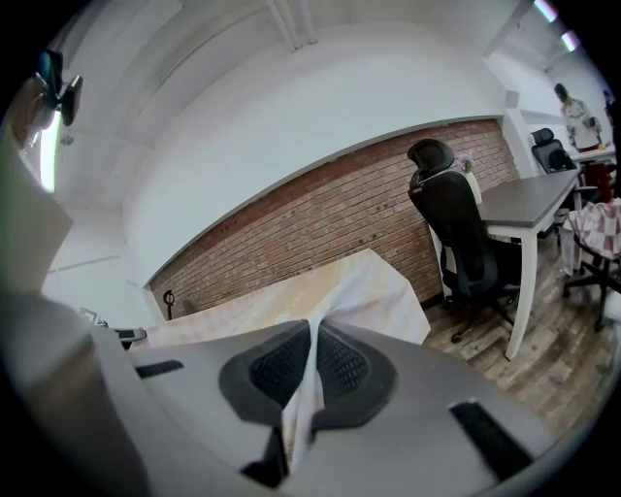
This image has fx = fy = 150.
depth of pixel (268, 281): 1263 millimeters
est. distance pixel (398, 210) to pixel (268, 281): 1229 millimeters
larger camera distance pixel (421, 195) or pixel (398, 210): Pixel (398, 210)
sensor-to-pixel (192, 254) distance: 1403 millimeters
